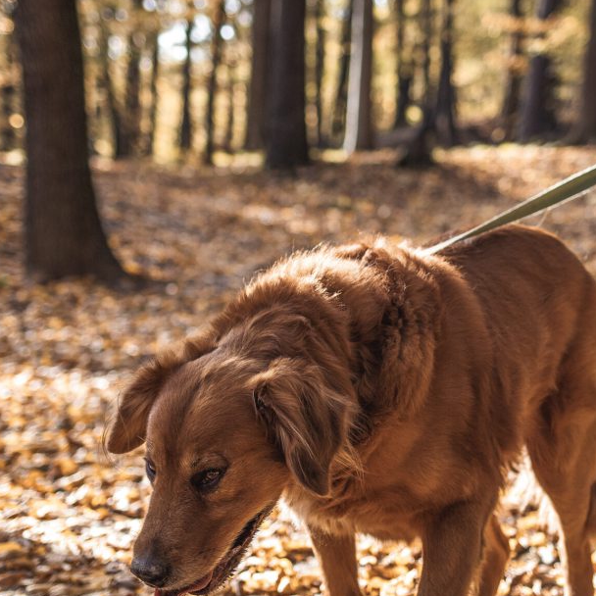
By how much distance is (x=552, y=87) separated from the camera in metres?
29.2

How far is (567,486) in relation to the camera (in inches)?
174

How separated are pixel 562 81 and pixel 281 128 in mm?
19032

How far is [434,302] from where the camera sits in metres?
3.55

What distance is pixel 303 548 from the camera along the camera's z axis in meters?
5.26

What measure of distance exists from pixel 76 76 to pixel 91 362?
375 centimetres

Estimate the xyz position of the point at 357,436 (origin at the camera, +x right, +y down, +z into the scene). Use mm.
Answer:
(211, 494, 3197)

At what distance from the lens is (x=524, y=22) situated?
2132cm

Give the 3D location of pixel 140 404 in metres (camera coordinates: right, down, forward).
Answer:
(-0.58, 0.40, 3.38)

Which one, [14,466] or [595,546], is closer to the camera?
[595,546]

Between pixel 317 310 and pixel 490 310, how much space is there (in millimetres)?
930

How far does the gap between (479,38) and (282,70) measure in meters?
18.5

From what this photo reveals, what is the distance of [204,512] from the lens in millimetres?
3043

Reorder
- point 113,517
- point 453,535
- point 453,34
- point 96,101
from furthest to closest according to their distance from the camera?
1. point 96,101
2. point 453,34
3. point 113,517
4. point 453,535

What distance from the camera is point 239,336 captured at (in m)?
3.30

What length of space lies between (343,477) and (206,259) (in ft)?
30.0

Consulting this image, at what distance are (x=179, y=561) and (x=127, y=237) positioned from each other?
33.0 ft

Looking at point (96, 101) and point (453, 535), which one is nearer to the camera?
point (453, 535)

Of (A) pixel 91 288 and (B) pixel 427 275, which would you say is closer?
(B) pixel 427 275

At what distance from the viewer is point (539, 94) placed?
2561cm

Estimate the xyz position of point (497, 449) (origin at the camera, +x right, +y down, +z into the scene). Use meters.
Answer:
(0.82, 0.62, 3.64)

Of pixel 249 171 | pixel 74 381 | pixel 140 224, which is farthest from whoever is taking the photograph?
pixel 249 171

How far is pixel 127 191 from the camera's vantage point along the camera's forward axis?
1611 cm
